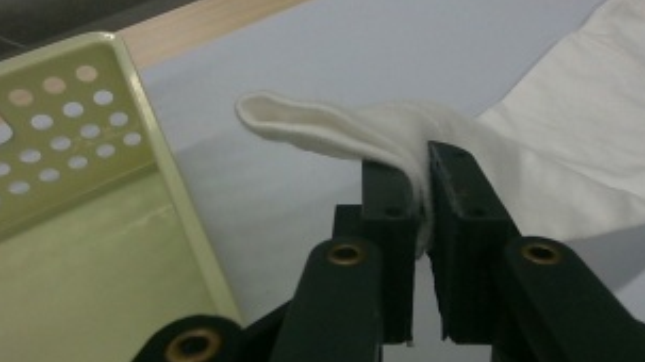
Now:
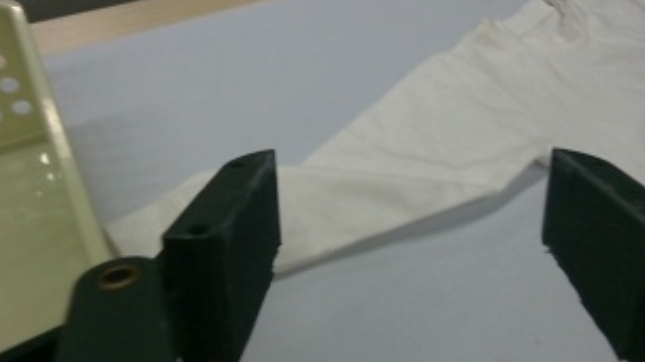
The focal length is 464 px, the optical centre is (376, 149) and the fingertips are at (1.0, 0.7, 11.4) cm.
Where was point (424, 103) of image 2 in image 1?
[560, 98]
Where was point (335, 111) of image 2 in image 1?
[456, 114]
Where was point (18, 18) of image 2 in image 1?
[119, 49]
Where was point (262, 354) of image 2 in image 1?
out of view
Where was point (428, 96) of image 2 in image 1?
[564, 90]
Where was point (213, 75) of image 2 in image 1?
[316, 79]
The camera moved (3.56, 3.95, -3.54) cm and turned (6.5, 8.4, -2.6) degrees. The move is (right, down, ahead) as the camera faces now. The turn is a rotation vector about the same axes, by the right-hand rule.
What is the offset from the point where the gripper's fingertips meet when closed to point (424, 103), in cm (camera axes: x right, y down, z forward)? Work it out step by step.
In image 1: (560, 98)
Lens distortion: small
Corrected for the turn = (560, 98) rotated by (-6.5, -8.4, 2.6) degrees = (485, 158)
Disparity in x = 485 − 424 = 61 px
Pixels from centre = 485 − 376 = 109 px
Depth = (focal length × move right − pixels from centre × move ahead) / disparity = (464 × 3.56 − 109 × (-3.54)) / 61 = (1651.84 − (-385.86)) / 61 = 2037.7 / 61 = 33.4 cm
Right of the camera = (x − centre x) × depth / focal length = (424 − 376) × 33.4 / 464 = 3.5 cm
Down from the camera = (y − centre y) × depth / focal length = (103 − 149) × 33.4 / 464 = -3.3 cm
Offset = (right, down, depth) − fingertips = (3.5, -3.3, 33.4) − (1.0, 0.7, 11.4) = (2.5, -4.0, 22.0) cm
Would closing now pinch that exact spot? no
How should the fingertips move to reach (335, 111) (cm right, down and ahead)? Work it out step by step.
In image 1: (456, 114)
Lens distortion: small
Corrected for the turn = (456, 114) rotated by (-6.5, -8.4, 2.6) degrees = (387, 169)
Disparity in y = 169 − 111 = 58 px
Pixels from centre = 169 − 149 = 20 px
Depth = (focal length × move down − pixels from centre × move ahead) / disparity = (464 × 3.95 − 20 × (-3.54)) / 58 = (1832.8 − (-70.8)) / 58 = 1903.6 / 58 = 32.8 cm
Right of the camera = (x − centre x) × depth / focal length = (335 − 376) × 32.8 / 464 = -2.9 cm
Down from the camera = (y − centre y) × depth / focal length = (111 − 149) × 32.8 / 464 = -2.7 cm
Offset = (right, down, depth) − fingertips = (-2.9, -2.7, 32.8) − (1.0, 0.7, 11.4) = (-3.9, -3.4, 21.4) cm
Would closing now pinch that exact spot? no
